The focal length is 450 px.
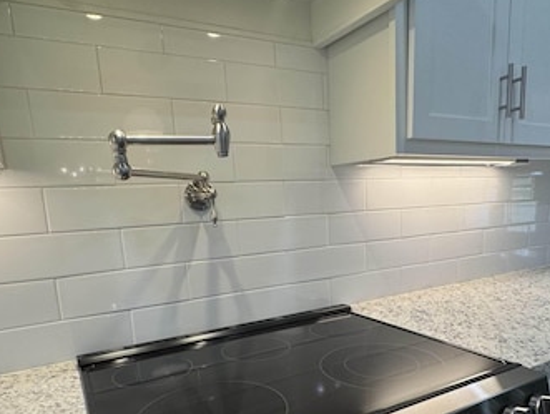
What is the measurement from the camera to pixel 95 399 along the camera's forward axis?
0.81 meters

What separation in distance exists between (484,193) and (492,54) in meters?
0.59

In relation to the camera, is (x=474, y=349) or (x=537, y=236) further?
(x=537, y=236)

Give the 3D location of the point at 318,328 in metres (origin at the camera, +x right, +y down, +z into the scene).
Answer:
(0.12, 0.34, 1.19)

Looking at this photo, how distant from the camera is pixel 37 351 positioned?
990 millimetres

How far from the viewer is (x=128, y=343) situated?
1.07 m

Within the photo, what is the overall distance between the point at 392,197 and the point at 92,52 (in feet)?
2.97

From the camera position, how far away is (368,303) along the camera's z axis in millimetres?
1388

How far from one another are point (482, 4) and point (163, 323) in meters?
1.10

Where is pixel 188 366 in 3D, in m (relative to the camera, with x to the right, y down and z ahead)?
(-0.19, 0.36, 0.97)

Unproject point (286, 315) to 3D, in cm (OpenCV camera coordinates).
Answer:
(4, 32, 126)

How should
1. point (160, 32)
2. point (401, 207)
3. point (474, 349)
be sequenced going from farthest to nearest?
point (401, 207)
point (160, 32)
point (474, 349)

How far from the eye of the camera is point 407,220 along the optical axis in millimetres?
1463

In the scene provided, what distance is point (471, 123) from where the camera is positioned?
1152 mm

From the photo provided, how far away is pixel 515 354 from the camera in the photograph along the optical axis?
2.89 feet

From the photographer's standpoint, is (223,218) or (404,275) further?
(404,275)

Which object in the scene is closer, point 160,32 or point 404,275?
point 160,32

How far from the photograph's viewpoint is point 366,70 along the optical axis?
46.2 inches

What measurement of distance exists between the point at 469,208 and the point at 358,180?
497 mm

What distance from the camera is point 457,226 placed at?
157 centimetres

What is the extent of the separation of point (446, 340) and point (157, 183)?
0.79 meters

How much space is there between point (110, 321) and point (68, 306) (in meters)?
0.10

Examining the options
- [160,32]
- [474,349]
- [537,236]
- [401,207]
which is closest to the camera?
[474,349]
